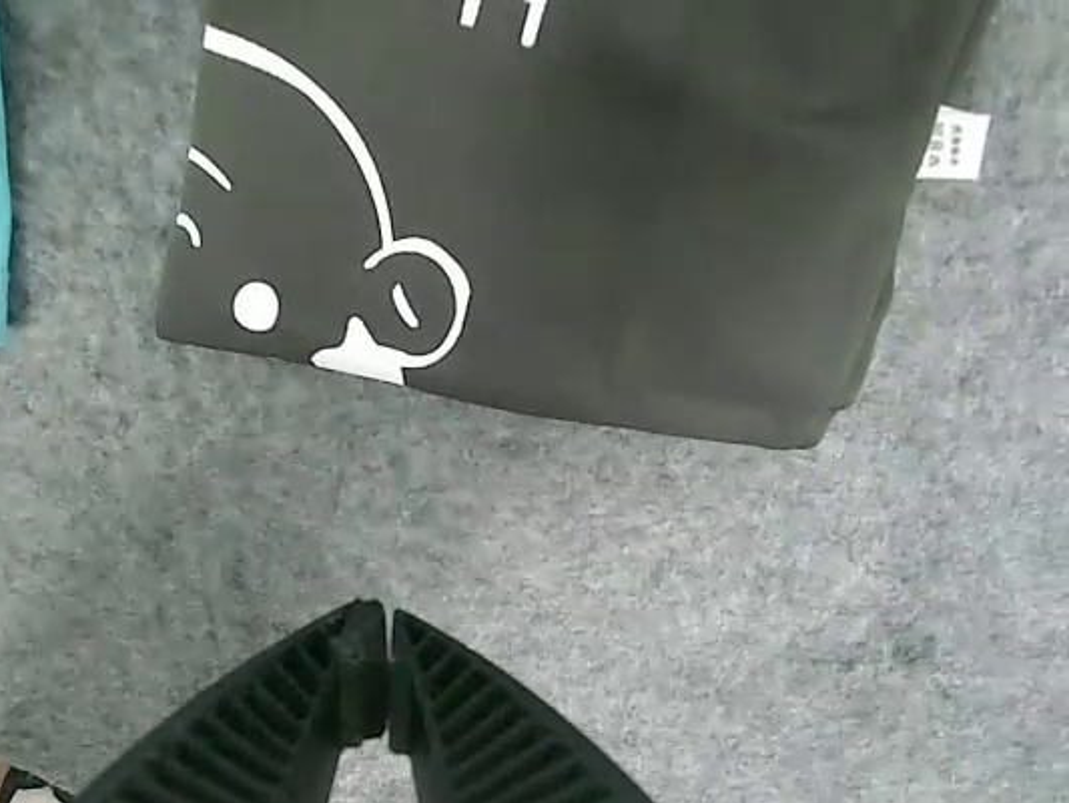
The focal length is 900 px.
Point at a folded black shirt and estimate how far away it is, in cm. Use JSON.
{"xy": [588, 203], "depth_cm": 20.0}
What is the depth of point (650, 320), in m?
0.204
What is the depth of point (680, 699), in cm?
26.9
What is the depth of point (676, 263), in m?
0.200
